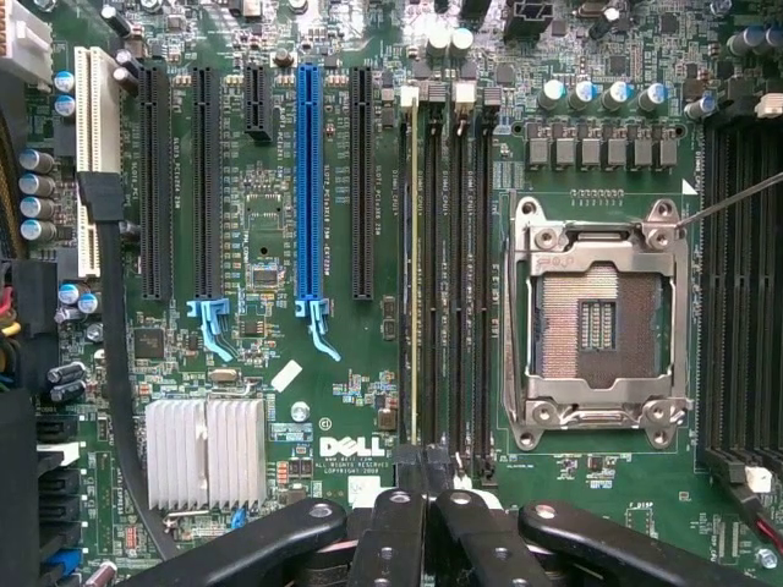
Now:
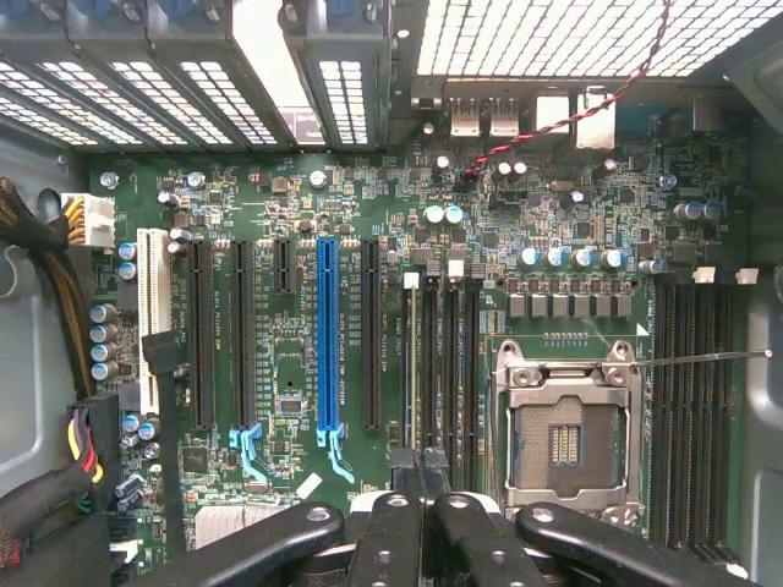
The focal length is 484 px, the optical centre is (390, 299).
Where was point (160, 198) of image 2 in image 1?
[105, 13]
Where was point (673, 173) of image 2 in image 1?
out of view
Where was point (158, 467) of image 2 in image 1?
[104, 352]
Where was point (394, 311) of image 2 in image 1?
[390, 161]
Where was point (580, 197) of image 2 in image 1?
[615, 16]
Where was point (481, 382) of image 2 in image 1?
[495, 248]
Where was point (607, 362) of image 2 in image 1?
[648, 223]
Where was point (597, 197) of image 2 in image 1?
[634, 26]
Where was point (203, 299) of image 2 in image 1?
[158, 140]
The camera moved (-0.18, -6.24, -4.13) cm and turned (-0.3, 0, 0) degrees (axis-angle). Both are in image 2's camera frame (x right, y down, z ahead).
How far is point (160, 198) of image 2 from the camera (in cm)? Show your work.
In image 1: (105, 13)
Lens distortion: small
Corrected for the turn = (105, 13) rotated by (0.3, 0, 0) degrees = (104, 10)
Disparity in y = 10 - 198 = -188 px
Pixels from centre = 10 - 299 = -289 px
Depth = (focal length · move down - pixels from centre · move ahead) / disparity = (484 · (-6.24) - (-289) · (-4.13)) / (-188) = (-3020.16 - 1193.57) / (-188) = -4213.73 / (-188) = 22.4 cm
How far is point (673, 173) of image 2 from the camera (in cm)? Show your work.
In image 1: out of view, so can't triangulate
Depth ≈ 23.6 cm
